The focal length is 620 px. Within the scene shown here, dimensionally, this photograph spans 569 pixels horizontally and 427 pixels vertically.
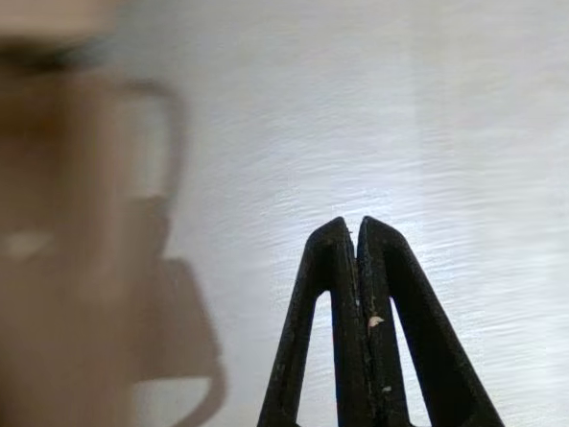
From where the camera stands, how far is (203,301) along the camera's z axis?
0.814 ft

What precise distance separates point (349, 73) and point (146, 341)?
13.6 centimetres

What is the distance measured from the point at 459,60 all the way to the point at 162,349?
17.1cm

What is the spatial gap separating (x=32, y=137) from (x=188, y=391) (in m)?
0.117

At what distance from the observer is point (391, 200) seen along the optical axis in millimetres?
258

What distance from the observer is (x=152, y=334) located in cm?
24.6

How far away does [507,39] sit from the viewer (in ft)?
0.874

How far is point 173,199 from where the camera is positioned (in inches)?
9.69

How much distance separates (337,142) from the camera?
254 mm

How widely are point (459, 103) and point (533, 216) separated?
0.060 metres

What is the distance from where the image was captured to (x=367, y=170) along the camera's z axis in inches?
10.07

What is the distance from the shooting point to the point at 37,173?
0.802ft

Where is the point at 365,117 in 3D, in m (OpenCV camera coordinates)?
(0.033, -0.039, 0.256)

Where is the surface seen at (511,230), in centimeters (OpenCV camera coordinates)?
(10.0, 0.8, 26.8)
